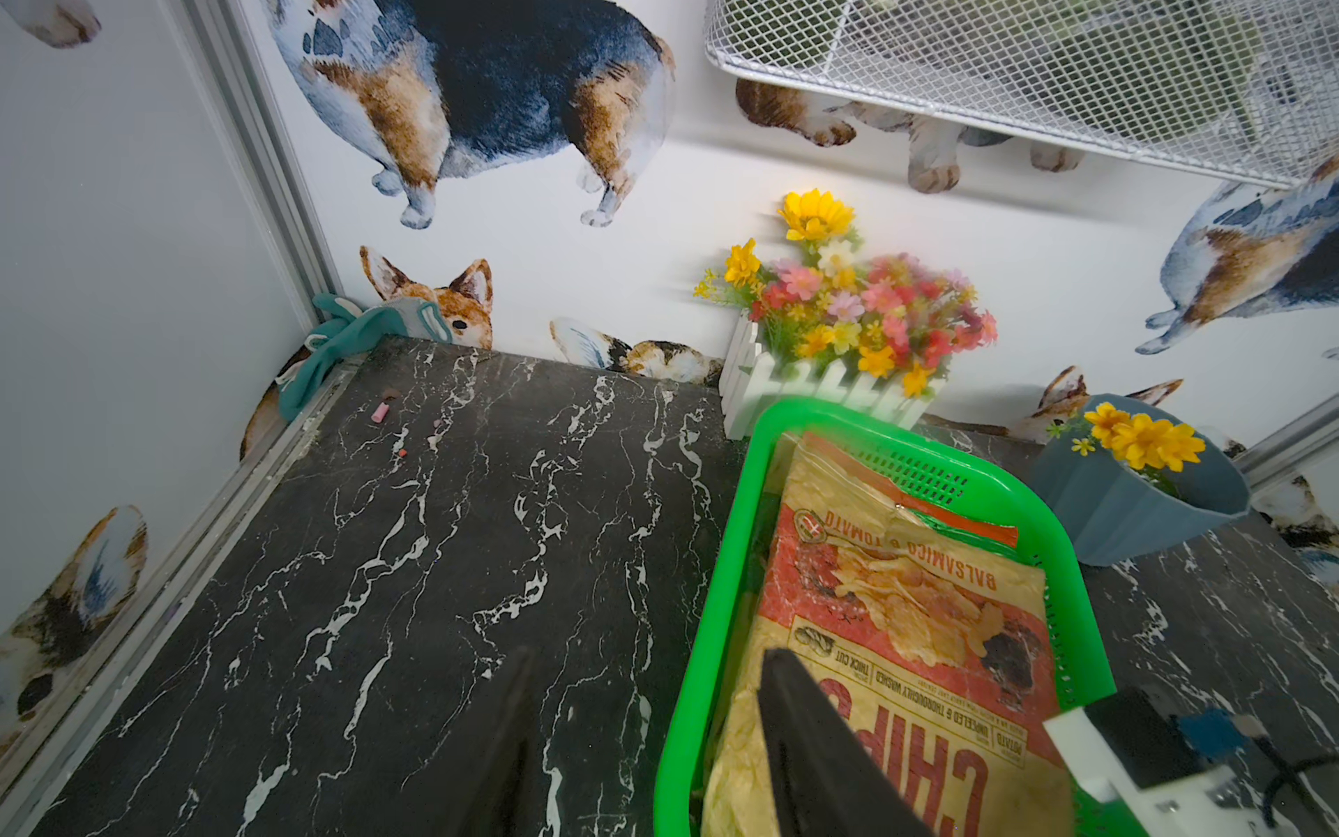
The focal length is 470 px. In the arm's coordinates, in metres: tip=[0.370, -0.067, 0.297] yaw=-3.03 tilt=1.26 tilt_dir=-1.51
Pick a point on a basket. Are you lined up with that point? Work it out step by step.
Basket: pixel (932, 472)
Going straight down, the gripper lands at: (581, 832)
Error right in the image ≈ 0.294 m
Error up in the image ≈ 0.237 m
Image right, in the arm's axes = (cos(yaw), sin(yaw)) = (cos(-3.03), sin(-3.03)) = (-0.994, -0.111)
Image up, in the arm's axes = (-sin(yaw), cos(yaw)) = (0.111, -0.994)
Move = error right × image right + error up × image up = 0.294 × (-0.994, -0.111) + 0.237 × (0.111, -0.994) = (-0.266, -0.268) m
Goal = tip + move = (0.370, -0.067) + (-0.266, -0.268) = (0.104, -0.335) m
Distance to move = √((-0.266)² + (-0.268)²) = 0.378 m
Lined up (within 0.02 m)? 0.378 ≥ 0.02, so no
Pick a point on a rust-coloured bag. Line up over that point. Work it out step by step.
Rust-coloured bag: pixel (909, 617)
Going straight down, the gripper lands at: (581, 832)
Error right in the image ≈ 0.211 m
Error up in the image ≈ 0.102 m
Image right, in the arm's axes = (cos(yaw), sin(yaw)) = (cos(-3.03), sin(-3.03)) = (-0.994, -0.111)
Image up, in the arm's axes = (-sin(yaw), cos(yaw)) = (0.111, -0.994)
Move = error right × image right + error up × image up = 0.211 × (-0.994, -0.111) + 0.102 × (0.111, -0.994) = (-0.198, -0.125) m
Goal = tip + move = (0.370, -0.067) + (-0.198, -0.125) = (0.172, -0.192) m
Distance to move = √((-0.198)² + (-0.125)²) = 0.234 m
Lined up before moving (within 0.02 m)? 0.234 ≥ 0.02, so no
